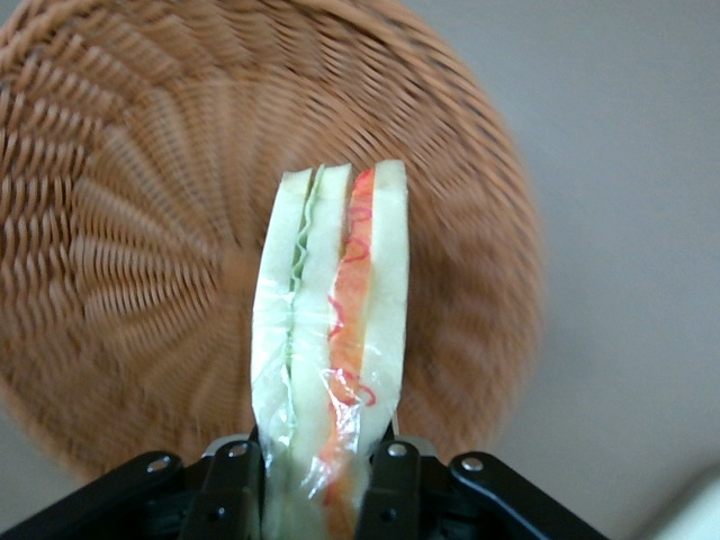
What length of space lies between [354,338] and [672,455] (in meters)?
0.263

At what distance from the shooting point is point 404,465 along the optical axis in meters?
0.109

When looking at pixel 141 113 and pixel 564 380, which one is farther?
pixel 564 380

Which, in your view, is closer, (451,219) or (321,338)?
(321,338)

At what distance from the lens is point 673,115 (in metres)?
0.226

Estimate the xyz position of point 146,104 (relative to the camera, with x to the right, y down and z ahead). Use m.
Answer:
(-0.115, -0.091, 0.230)

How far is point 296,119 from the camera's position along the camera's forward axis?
22.8cm

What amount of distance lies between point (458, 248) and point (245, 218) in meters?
0.117

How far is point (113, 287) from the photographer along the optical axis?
0.257 metres

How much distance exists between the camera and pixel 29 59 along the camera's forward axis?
7.60 inches

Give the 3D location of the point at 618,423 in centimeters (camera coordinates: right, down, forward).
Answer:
(15.9, 9.2, 27.1)

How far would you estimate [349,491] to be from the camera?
117 millimetres

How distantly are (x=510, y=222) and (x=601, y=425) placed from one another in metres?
0.167

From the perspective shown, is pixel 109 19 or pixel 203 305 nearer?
pixel 109 19

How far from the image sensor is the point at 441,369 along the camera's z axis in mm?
236

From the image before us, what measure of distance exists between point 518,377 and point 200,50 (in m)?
0.219

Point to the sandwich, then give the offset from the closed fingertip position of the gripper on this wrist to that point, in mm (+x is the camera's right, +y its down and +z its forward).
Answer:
[329, 338], offset (2, -34, -37)

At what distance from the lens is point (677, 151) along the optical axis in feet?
0.755
